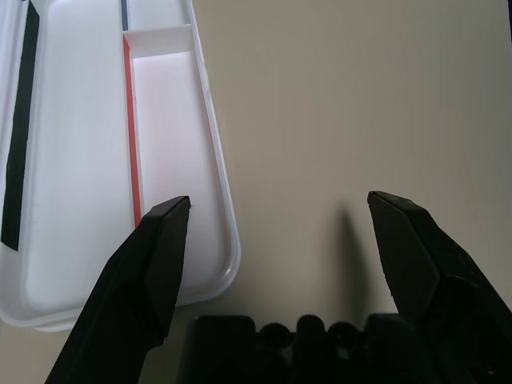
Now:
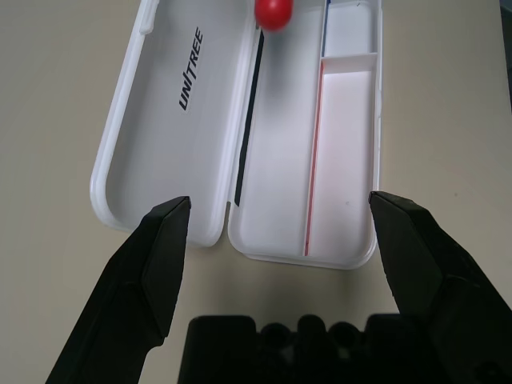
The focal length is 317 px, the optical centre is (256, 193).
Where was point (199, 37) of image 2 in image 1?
out of view
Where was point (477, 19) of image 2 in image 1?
[496, 123]
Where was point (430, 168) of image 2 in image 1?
hidden
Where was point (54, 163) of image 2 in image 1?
out of view
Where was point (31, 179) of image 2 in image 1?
out of view
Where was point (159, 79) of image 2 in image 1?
out of view
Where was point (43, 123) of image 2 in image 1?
out of view
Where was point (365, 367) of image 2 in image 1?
on the gripper
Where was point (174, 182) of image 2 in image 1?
out of view
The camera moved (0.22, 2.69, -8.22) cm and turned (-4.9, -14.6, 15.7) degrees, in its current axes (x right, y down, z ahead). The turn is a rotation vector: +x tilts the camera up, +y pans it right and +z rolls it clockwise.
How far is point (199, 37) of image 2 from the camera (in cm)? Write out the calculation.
Same point in image 1: out of view, so can't triangulate
Depth by eye ≈ 18.8 cm
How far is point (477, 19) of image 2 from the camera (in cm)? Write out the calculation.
Same point in image 1: (496, 123)
Lens distortion: small
Without the rotation = (496, 123) rotated by (4.9, 14.6, -15.7) degrees = (625, -27)
Disparity in x = 625 − 477 = 148 px
Pixels from centre = 625 − 256 = 369 px
Depth = (focal length × move right − pixels from centre × move ahead) / disparity = (317 × 0.22 − 369 × (-8.22)) / 148 = (69.74 − (-3033.18)) / 148 = 3102.92 / 148 = 21.0 cm
